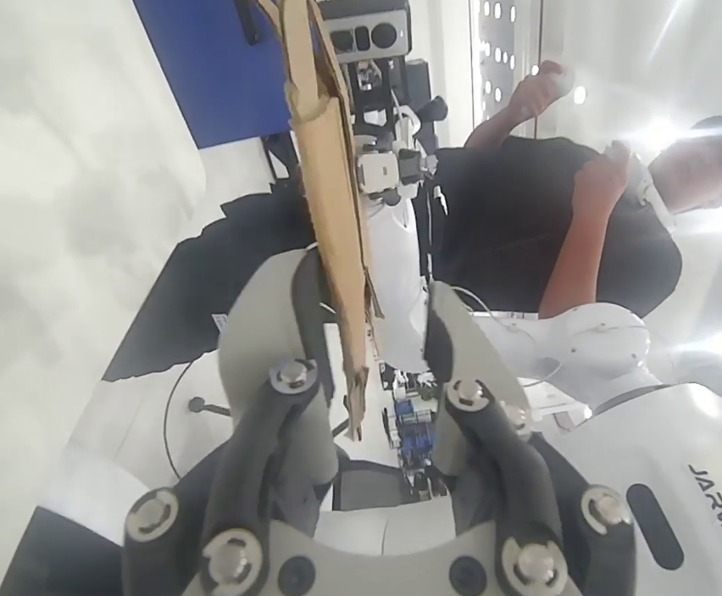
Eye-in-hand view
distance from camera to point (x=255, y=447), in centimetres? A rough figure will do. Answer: ~8 cm.
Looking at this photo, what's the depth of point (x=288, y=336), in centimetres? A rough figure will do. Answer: ~11 cm.
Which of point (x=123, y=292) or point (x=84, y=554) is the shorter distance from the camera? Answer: Point (x=123, y=292).
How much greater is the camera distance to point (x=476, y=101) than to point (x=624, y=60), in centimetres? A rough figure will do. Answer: ~177 cm.
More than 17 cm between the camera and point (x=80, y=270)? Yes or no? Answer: Yes.
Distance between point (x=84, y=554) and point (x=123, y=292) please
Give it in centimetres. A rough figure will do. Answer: ~55 cm.
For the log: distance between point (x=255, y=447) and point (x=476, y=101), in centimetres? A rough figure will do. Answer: ~784 cm.
